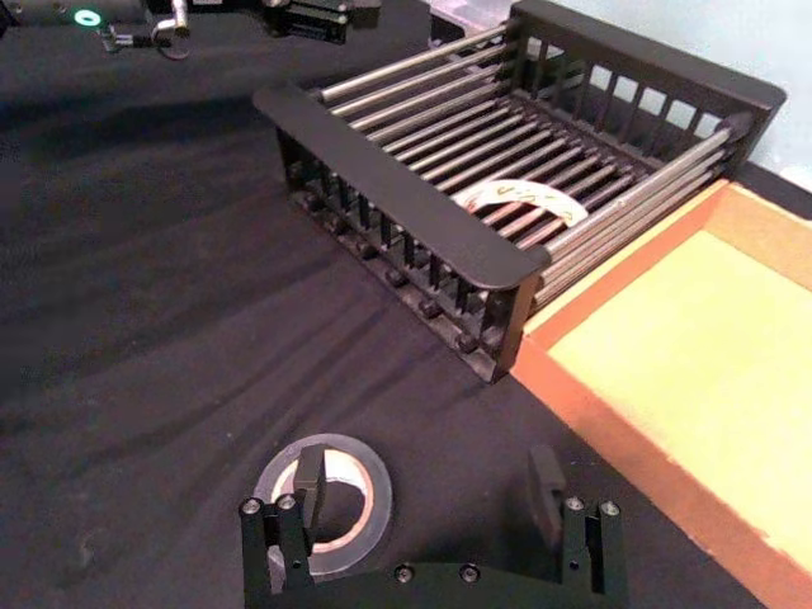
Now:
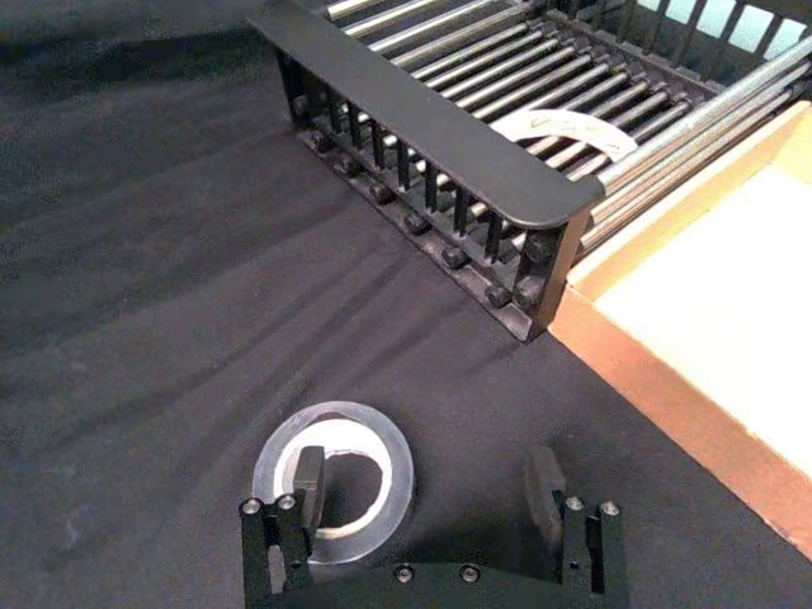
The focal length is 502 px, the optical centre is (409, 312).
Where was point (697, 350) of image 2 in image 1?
[636, 390]
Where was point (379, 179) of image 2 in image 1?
[364, 237]
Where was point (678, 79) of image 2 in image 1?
[624, 154]
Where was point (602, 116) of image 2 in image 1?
[559, 184]
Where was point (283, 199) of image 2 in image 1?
[278, 253]
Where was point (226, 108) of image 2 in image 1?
[226, 169]
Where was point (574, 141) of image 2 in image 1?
[534, 207]
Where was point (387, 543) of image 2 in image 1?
[367, 557]
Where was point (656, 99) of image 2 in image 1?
[605, 171]
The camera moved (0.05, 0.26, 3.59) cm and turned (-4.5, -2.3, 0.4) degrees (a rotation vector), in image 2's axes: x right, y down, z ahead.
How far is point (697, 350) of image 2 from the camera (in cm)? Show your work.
Same point in image 1: (636, 390)
Lens distortion: small
With the camera's turn undone = (636, 390) rotated by (4.5, 2.3, -0.4) degrees = (659, 349)
Parallax in x = 659 − 697 = -38 px
Pixels from centre = 659 − 409 = 250 px
Depth = (focal length × move right − pixels from centre × move ahead) ÷ parallax = (502 × 0.05 − 250 × 3.59) ÷ (-38) = (25.1 − 897.5) ÷ (-38) = -872.4 ÷ (-38) = 23.0 cm
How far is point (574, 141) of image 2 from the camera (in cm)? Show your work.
Same point in image 1: (534, 207)
Lens distortion: small
With the camera's turn undone = (534, 207) rotated by (4.5, 2.3, -0.4) degrees = (557, 163)
Parallax in y = 163 − 141 = 22 px
Pixels from centre = 163 − 312 = -149 px
Depth = (focal length × move down − pixels from centre × move ahead) ÷ parallax = (502 × 0.26 − (-149) × 3.59) ÷ 22 = (130.52 − (-534.91)) ÷ 22 = 665.43 ÷ 22 = 30.2 cm
